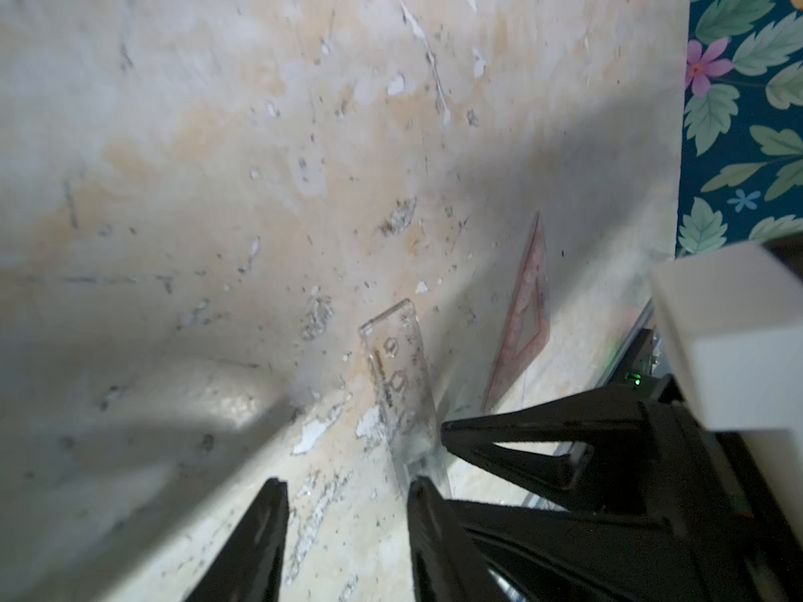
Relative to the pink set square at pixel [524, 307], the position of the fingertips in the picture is lower.
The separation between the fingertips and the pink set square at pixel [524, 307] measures 174 mm.
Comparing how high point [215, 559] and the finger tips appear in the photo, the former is lower.
